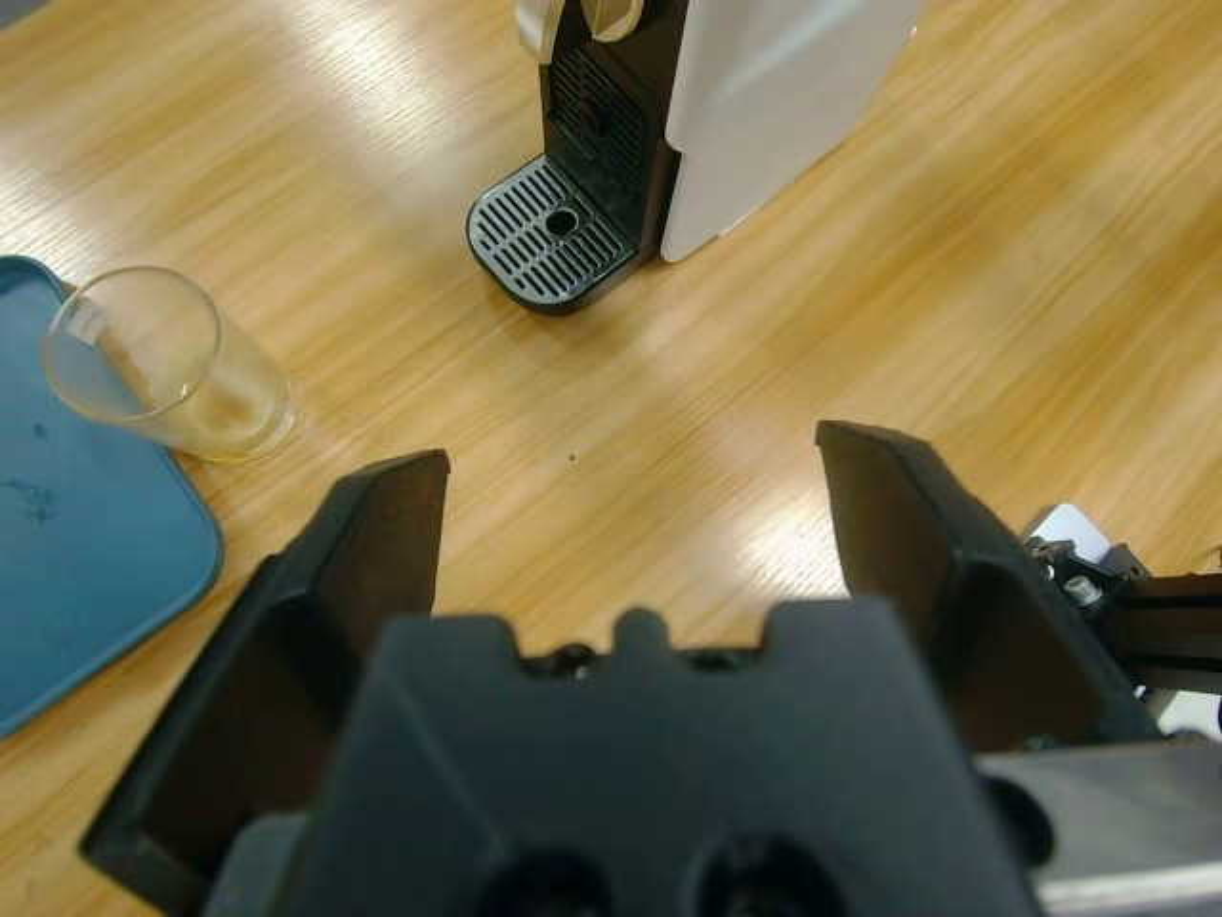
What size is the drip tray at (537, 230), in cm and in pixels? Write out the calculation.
Actual size ≈ 8.3 cm
Edges: (494, 186), (588, 289)
Apparent size = √((588 − 494)² + (289 − 186)²) = 139 px
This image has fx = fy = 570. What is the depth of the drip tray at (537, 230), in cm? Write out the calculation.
Distance from the camera = focal length × actual size / apparent size = 570 × 8.3 / 139 = 34.0 cm
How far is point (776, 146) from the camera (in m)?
0.319
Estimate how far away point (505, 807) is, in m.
0.044
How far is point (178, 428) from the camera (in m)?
0.252
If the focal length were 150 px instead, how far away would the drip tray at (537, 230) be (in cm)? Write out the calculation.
Distance from the camera = focal length × actual size / apparent size = 150 × 8.3 / 139 = 9.0 cm
